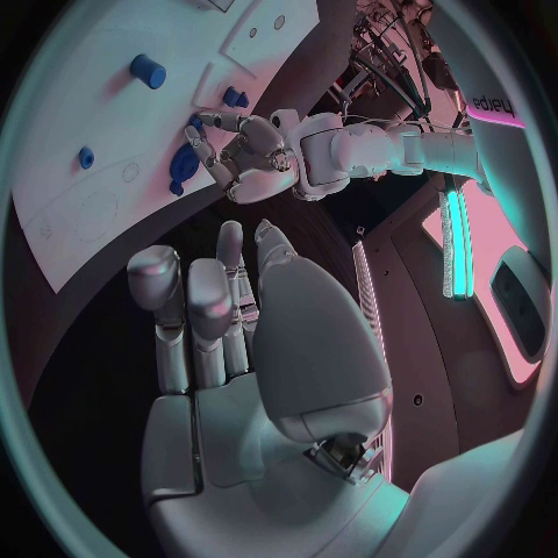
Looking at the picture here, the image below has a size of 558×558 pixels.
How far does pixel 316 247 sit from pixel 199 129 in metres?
1.600

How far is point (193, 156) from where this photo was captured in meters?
0.208

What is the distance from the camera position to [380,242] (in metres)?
2.356

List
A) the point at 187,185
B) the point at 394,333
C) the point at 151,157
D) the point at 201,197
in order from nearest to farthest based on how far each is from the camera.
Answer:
the point at 151,157
the point at 187,185
the point at 201,197
the point at 394,333

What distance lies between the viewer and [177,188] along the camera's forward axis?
0.741ft

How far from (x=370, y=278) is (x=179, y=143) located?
256.2 cm

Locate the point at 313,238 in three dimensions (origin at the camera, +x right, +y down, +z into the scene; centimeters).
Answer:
(42.6, -35.0, 167.8)

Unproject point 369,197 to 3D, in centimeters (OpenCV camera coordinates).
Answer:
(175.1, -121.1, 243.9)

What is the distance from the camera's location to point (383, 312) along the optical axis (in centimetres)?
168.6

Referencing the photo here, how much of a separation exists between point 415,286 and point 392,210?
1.599 meters

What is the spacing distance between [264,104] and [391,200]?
317.3 cm

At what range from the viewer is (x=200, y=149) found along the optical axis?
0.164 metres

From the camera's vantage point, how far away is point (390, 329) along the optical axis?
1.492m

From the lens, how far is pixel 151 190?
189 mm

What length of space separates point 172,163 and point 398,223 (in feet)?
10.436

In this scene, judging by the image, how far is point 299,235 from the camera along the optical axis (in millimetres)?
1473

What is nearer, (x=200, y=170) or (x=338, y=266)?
(x=200, y=170)

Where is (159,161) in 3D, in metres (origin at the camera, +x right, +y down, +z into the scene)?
(-0.168, -0.138, 0.167)

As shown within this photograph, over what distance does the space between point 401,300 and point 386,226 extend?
4.714 ft

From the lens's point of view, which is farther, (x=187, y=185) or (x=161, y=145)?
(x=187, y=185)

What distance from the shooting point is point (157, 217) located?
0.249m

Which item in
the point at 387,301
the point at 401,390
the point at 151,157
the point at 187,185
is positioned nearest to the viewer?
the point at 151,157

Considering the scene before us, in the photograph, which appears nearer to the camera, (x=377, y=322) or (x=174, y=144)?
(x=174, y=144)
